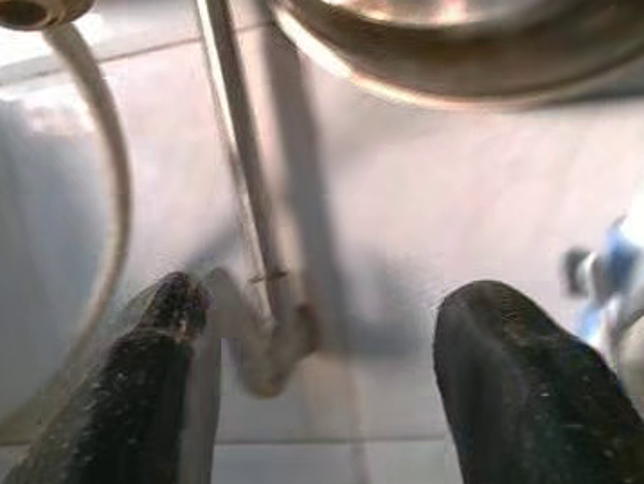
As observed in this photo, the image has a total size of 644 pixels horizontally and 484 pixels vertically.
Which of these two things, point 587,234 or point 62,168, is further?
point 62,168

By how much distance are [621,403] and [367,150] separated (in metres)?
0.317

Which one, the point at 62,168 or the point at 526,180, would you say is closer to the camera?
the point at 526,180

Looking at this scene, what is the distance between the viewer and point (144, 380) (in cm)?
6.8

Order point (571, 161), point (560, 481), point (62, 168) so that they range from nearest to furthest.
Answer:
1. point (560, 481)
2. point (571, 161)
3. point (62, 168)

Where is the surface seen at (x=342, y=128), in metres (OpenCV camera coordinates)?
(0.010, -0.059, 0.380)

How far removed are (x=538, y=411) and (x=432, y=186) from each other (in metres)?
0.312

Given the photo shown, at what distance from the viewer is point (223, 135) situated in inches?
14.37

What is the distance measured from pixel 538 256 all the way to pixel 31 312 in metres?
0.306

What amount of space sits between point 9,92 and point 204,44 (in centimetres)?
14.4

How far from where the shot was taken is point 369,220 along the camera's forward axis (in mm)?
388

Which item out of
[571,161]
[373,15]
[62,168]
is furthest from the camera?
[62,168]

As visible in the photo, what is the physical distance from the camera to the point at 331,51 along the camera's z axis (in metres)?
0.351

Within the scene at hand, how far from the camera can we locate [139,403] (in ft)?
0.214

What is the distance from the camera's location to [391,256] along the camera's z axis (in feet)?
1.278

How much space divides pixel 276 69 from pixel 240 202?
0.072 m

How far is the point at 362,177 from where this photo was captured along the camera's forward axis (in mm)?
384

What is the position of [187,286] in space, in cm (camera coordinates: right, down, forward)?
(-1.7, 0.6, 9.2)

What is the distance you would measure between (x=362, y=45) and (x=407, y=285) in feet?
0.427

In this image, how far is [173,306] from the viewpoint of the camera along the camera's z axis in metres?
0.084

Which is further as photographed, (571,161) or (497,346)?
(571,161)

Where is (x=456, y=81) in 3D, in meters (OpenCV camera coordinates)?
(0.058, -0.070, 0.326)

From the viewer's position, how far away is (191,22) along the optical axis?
1.262ft
